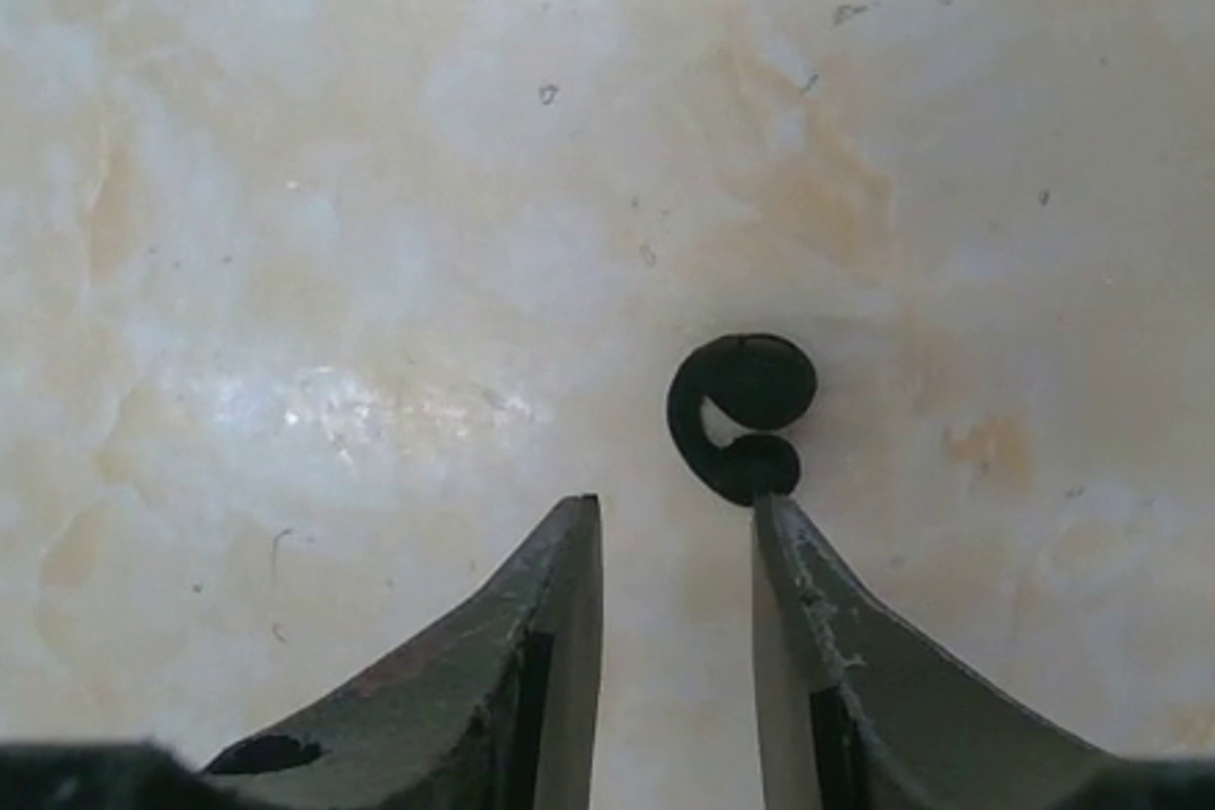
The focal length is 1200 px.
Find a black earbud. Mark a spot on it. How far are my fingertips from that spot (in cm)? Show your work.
Where the fingertips would meet: at (677, 525), depth ≈ 14.9 cm
Black earbud: at (745, 373), depth ≈ 18.6 cm
Ahead = object depth - fingertip depth = 18.6 - 14.9 = 3.7 cm
Right of the fingertips ≈ 1.0 cm
Down from the fingertips ≈ -1.9 cm
Straight-line distance = sqrt(ahead^2 + right^2 + down^2) = sqrt(3.7^2 + 1.0^2 + (-1.9)^2) = 4.3 cm
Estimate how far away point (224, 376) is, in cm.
19.4
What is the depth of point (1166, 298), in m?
0.184
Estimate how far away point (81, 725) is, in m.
0.211
